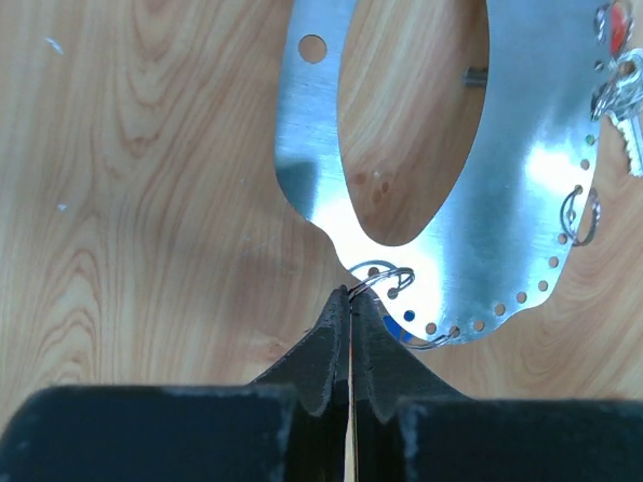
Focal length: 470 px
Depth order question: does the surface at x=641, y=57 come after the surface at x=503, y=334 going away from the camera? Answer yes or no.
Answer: no
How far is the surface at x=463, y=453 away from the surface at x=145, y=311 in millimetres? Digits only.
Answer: 211
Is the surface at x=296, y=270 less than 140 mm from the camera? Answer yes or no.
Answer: no
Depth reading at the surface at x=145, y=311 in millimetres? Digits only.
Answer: 221
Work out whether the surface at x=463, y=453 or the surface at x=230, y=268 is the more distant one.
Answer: surface at x=230, y=268
